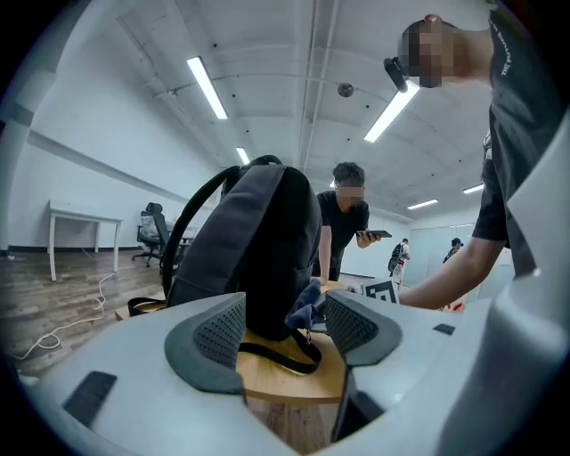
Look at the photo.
Prompt: Compare the spot at (294, 131) with the backpack at (259, 250): which one is closer to the camera? Answer in a sentence.
Response: The backpack at (259, 250) is closest.

Prompt: what's the gap in depth from the spot at (305, 247) to the spot at (327, 173)
I need it in cm. Tell me briefly.
Response: Just about 444 centimeters.

Prompt: Depth estimate for the spot at (199, 171), please. I need it in cm. Answer in a sentence.
Response: It's 350 centimeters away.

Prompt: Depth order question: does the spot at (186, 176) come after the spot at (357, 126) going away from the camera? Reply YES or NO.
Response: YES.

Prompt: please estimate depth for the spot at (202, 240)
I need it in cm. Answer in a sentence.
Response: The camera is 16 centimeters from the spot at (202, 240).

